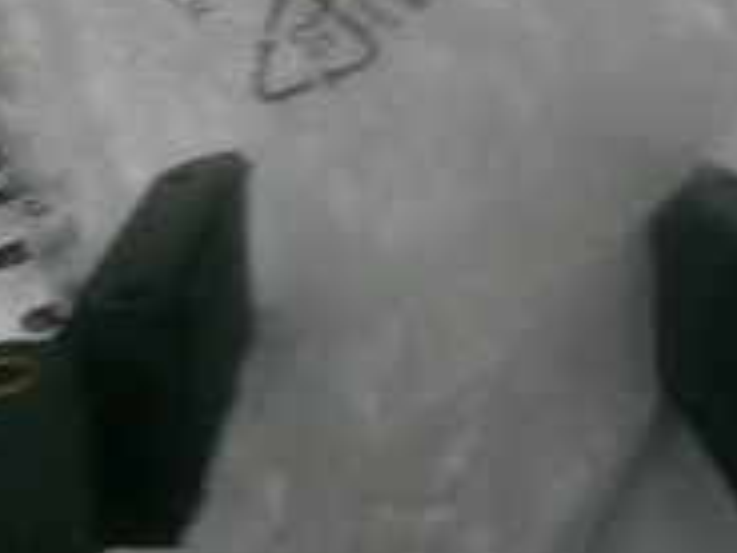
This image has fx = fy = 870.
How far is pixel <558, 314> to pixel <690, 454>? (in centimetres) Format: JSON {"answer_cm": 2.0}
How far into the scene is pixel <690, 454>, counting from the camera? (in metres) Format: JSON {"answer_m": 0.093}
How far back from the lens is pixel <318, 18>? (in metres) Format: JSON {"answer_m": 0.122}
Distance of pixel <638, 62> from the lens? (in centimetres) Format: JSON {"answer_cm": 10.5}
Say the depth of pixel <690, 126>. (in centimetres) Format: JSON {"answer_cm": 10.2}
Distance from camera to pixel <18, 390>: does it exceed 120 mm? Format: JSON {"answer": false}
